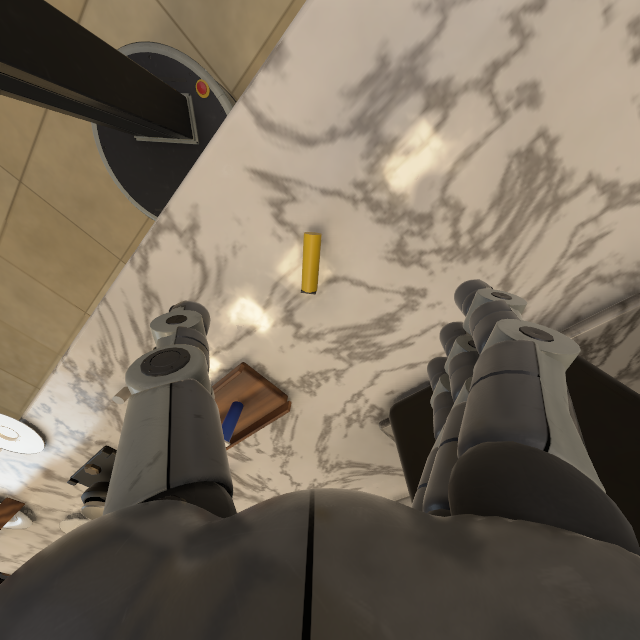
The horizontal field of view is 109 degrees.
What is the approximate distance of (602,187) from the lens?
11.60 inches

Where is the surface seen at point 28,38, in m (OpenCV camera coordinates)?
(-0.491, -0.474, 0.382)

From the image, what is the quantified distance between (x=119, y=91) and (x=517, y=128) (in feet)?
2.746

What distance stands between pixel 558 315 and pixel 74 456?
120.8 centimetres

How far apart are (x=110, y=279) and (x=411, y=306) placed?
1.837m

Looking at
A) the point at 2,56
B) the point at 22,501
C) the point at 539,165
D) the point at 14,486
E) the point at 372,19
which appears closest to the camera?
the point at 372,19

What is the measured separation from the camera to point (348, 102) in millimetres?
264

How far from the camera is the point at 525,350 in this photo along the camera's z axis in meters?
0.069

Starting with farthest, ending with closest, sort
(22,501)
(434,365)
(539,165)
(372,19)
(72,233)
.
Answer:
(72,233)
(22,501)
(539,165)
(372,19)
(434,365)

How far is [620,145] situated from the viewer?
0.274 meters

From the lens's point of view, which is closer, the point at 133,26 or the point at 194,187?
the point at 194,187

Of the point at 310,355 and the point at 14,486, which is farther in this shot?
the point at 14,486

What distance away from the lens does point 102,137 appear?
874 mm

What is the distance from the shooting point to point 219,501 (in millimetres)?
59

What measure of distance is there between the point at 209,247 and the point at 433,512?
1.275 feet

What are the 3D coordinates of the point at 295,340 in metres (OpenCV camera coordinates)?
(-0.046, 0.039, 0.428)

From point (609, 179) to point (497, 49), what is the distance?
0.218 metres

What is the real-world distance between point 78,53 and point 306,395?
83.9cm

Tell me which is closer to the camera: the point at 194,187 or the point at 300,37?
the point at 300,37

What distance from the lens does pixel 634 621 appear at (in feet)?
0.072

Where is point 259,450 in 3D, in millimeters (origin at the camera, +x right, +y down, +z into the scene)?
(-161, 347, 603)

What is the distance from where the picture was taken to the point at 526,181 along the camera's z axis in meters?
0.295

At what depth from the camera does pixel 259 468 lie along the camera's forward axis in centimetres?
64.5
